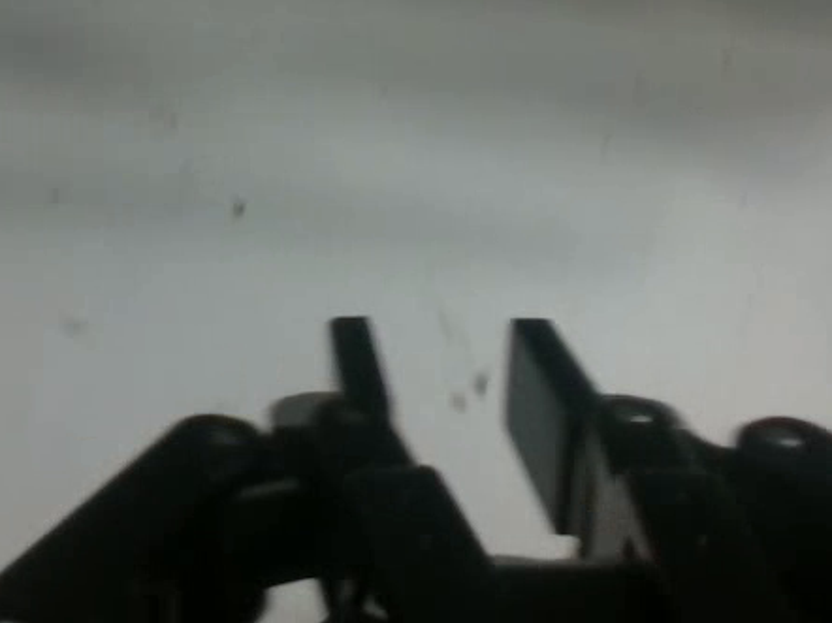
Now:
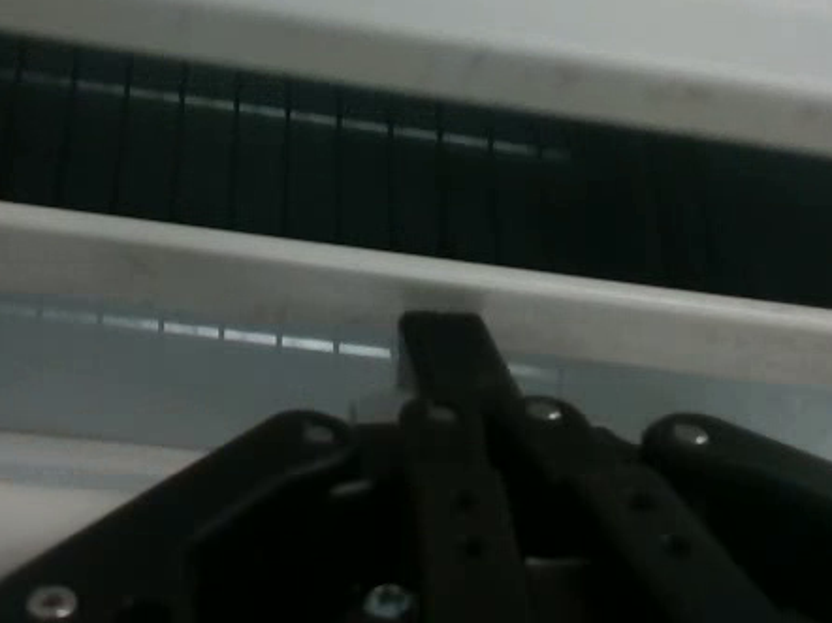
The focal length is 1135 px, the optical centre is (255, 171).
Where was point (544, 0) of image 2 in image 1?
out of view
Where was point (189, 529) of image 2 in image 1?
on the gripper
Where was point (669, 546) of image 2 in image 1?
on the gripper
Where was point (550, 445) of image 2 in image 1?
on the gripper
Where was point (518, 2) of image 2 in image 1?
out of view
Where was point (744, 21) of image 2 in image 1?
out of view
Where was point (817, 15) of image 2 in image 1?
out of view
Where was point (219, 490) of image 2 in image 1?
on the gripper
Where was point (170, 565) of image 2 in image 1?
on the gripper
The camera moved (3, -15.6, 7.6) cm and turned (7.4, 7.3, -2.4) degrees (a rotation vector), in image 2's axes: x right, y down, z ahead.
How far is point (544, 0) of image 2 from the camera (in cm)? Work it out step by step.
In image 1: out of view, so can't triangulate
Depth ≈ 19.9 cm
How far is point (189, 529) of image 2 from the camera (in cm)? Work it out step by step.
In image 1: it moves with the camera, so can't triangulate
Depth ≈ 11.2 cm
